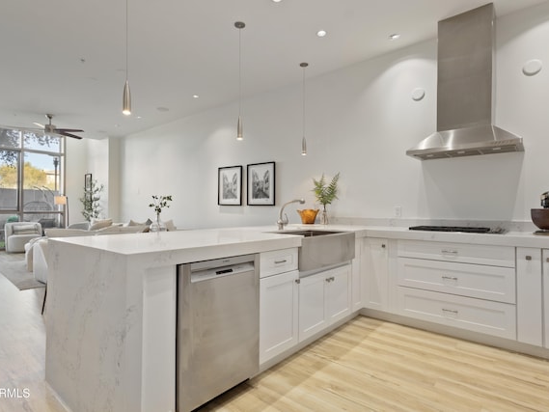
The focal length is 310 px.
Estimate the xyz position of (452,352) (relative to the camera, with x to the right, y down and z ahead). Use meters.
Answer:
(1.44, 1.19, 2.58)

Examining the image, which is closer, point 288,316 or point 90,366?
point 90,366

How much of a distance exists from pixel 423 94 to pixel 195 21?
8.53 ft

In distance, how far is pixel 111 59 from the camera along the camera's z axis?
4.07 metres

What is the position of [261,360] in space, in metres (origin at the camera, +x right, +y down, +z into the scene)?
(-0.09, 1.03, 2.10)

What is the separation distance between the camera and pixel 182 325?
1598 millimetres

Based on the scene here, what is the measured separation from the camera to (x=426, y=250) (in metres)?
2.97

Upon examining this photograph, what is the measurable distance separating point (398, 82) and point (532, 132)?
57.4 inches

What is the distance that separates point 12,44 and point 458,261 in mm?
5388

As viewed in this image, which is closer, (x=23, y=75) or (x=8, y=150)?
(x=23, y=75)

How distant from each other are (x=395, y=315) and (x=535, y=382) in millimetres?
1213

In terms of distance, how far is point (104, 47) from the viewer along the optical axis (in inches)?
148

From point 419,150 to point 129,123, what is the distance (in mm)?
6511

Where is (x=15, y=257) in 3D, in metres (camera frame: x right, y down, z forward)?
(-5.81, 1.15, 6.96)

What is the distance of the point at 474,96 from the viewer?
3.05 m

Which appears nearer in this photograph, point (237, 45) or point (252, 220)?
point (237, 45)

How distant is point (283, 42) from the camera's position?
364cm

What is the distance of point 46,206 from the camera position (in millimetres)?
9135

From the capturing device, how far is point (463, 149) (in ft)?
9.66

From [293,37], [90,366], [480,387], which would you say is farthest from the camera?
[293,37]

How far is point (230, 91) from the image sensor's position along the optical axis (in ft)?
17.1

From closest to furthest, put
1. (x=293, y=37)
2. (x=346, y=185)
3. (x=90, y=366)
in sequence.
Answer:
(x=90, y=366) < (x=293, y=37) < (x=346, y=185)

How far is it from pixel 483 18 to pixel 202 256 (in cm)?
339
